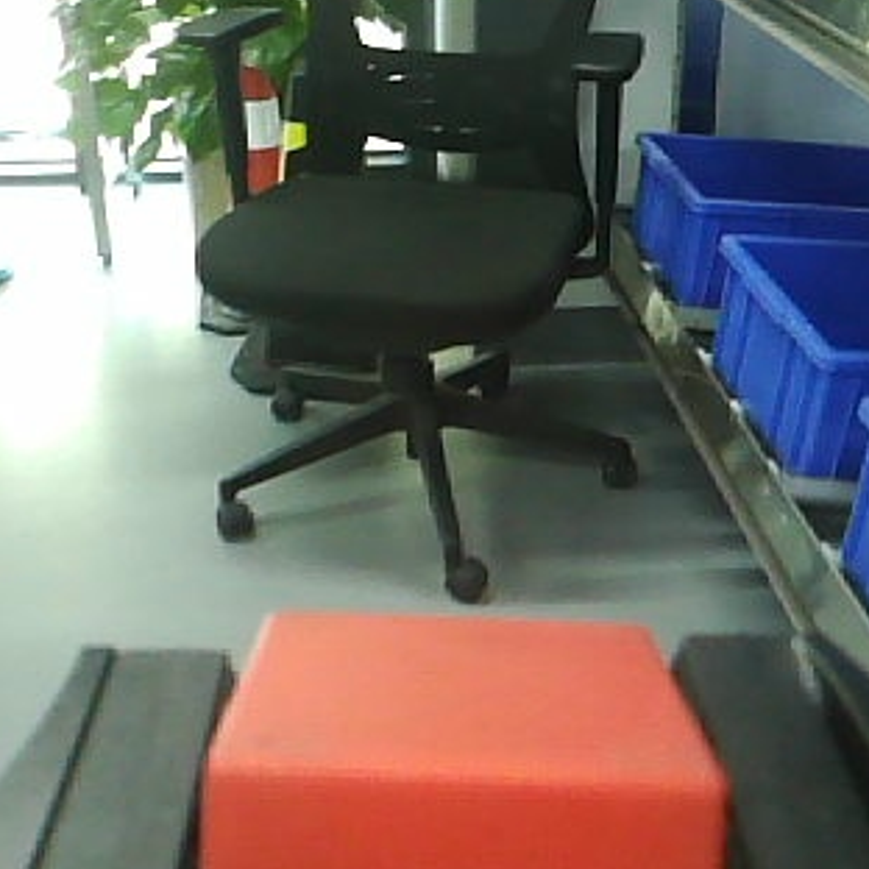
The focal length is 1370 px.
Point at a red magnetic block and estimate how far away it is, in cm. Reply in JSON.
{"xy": [466, 814], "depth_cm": 8.3}
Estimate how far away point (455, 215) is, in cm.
190.0
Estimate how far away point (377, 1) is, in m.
2.23
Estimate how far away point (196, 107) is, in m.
2.62
